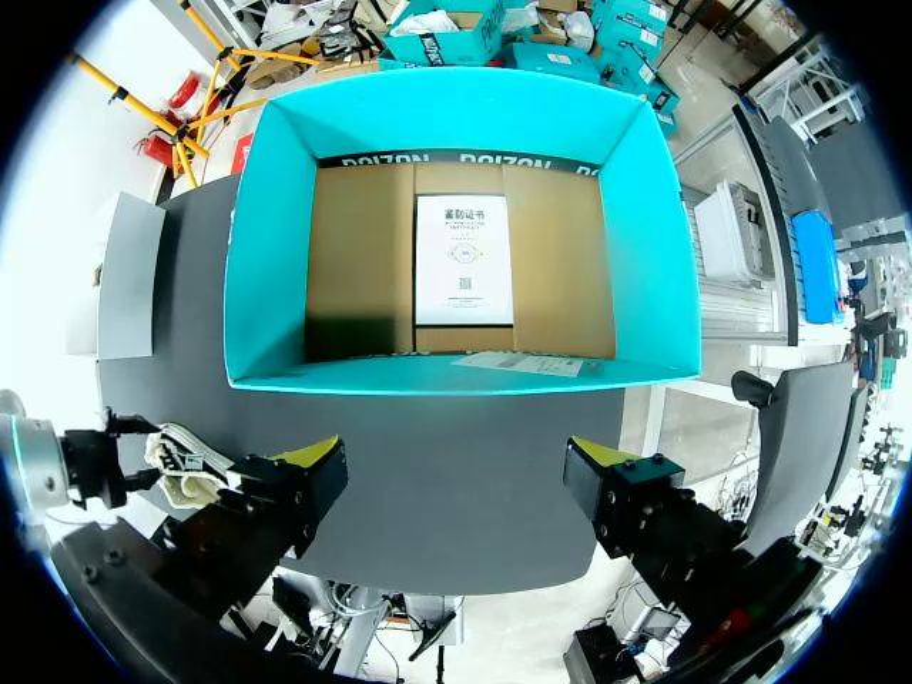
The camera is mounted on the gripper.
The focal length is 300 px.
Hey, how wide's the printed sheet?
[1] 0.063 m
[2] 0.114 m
[2] 0.114 m
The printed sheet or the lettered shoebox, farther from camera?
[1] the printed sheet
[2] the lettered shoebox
[1] the printed sheet
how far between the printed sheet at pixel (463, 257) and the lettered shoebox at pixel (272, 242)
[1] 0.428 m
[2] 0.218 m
[2] 0.218 m
